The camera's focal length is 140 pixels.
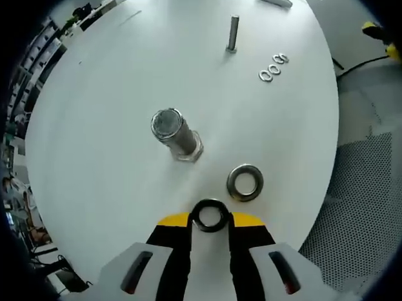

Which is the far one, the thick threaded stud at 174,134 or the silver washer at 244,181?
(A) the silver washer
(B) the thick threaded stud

A

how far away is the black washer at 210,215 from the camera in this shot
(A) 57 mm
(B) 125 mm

B

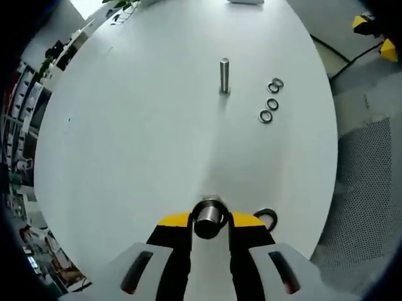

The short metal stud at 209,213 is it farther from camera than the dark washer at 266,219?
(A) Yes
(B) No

B

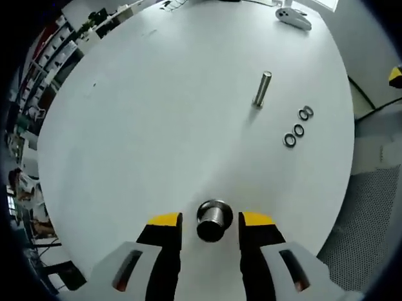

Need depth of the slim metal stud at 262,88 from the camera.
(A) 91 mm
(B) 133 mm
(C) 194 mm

B

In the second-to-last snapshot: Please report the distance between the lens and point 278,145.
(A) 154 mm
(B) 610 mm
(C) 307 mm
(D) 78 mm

A

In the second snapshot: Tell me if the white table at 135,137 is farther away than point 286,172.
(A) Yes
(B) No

A

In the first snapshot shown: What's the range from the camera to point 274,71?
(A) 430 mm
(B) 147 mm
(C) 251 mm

B

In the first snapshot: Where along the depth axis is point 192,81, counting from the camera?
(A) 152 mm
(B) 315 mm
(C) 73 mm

A

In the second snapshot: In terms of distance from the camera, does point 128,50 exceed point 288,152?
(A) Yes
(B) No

A

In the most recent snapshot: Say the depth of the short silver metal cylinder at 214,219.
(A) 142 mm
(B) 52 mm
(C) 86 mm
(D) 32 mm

C

